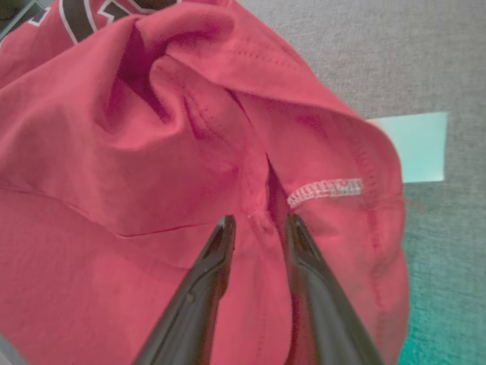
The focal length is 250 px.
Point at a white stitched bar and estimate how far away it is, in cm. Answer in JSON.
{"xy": [324, 191], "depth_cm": 10.2}
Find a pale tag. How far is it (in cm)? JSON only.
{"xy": [413, 147], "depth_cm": 11.0}
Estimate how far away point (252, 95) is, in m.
0.109
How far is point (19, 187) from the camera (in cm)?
15.3
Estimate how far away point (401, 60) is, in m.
0.129
